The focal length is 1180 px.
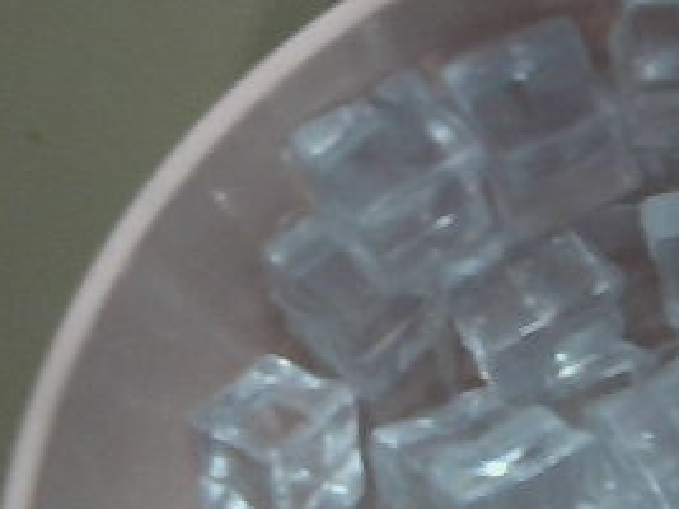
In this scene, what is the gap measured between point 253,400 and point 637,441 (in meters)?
0.061

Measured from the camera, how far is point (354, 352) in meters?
0.188

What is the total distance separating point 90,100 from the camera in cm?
26.0

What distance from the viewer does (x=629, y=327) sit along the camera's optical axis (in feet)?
0.588

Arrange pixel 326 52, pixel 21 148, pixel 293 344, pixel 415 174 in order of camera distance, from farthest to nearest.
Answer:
pixel 21 148
pixel 293 344
pixel 415 174
pixel 326 52

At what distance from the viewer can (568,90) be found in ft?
0.554

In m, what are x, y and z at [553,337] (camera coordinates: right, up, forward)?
(0.033, -0.013, 0.181)

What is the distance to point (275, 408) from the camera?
194mm

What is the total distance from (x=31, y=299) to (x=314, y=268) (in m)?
0.105

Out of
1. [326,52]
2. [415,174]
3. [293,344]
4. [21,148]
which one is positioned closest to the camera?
[326,52]

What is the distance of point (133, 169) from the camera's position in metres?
0.260

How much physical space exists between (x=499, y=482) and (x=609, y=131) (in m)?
0.056

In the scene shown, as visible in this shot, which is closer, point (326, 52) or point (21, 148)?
point (326, 52)

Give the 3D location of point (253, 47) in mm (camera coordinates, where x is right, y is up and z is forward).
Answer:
(-18, 44, 251)

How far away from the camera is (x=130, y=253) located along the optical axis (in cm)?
15.6

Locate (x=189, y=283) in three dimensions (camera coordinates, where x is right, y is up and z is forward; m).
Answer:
(-0.021, -0.004, 0.171)

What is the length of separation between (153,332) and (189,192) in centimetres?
2.4

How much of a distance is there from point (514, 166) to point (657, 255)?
1.07 inches

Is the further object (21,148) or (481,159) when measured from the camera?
(21,148)

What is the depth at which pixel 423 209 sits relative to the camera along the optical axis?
6.83 inches

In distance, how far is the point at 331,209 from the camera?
0.567ft

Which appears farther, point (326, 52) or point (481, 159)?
point (481, 159)
